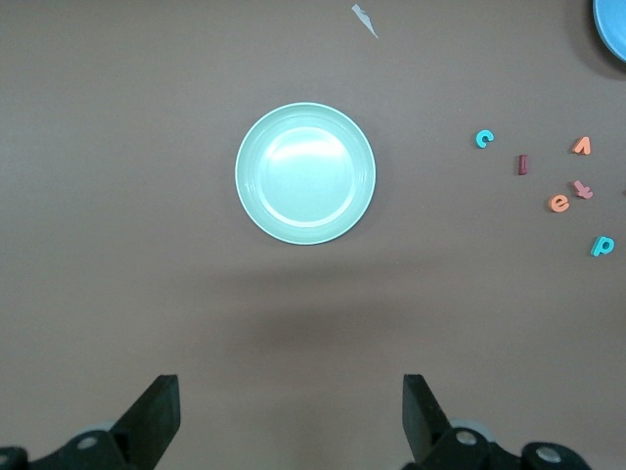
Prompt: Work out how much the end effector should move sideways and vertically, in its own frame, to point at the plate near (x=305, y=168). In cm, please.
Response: 0.5 cm left and 13.0 cm up

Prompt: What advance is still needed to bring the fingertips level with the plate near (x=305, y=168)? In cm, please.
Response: 39.8 cm

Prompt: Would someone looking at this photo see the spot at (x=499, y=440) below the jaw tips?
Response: yes

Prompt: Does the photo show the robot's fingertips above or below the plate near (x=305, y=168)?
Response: below

